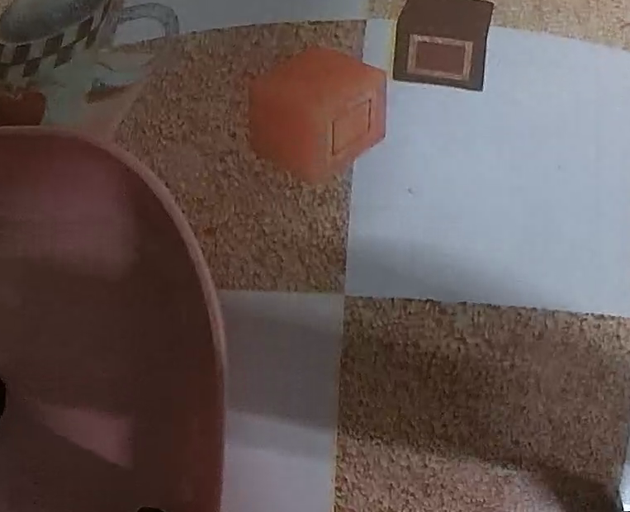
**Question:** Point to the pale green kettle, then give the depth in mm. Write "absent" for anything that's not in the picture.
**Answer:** absent

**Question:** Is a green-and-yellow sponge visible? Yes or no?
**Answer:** No

